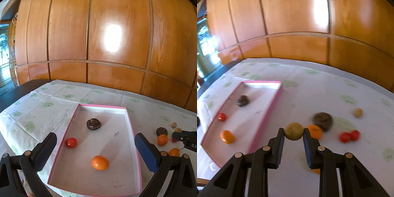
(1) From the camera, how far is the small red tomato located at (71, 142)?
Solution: Around 20.9 centimetres.
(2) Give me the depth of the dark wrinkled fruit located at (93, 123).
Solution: Around 27.1 centimetres.
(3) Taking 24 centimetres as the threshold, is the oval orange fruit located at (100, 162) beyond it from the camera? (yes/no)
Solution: No.
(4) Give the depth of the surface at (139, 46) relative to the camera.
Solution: Around 43.9 centimetres.
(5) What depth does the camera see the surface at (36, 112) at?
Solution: Around 33.8 centimetres.
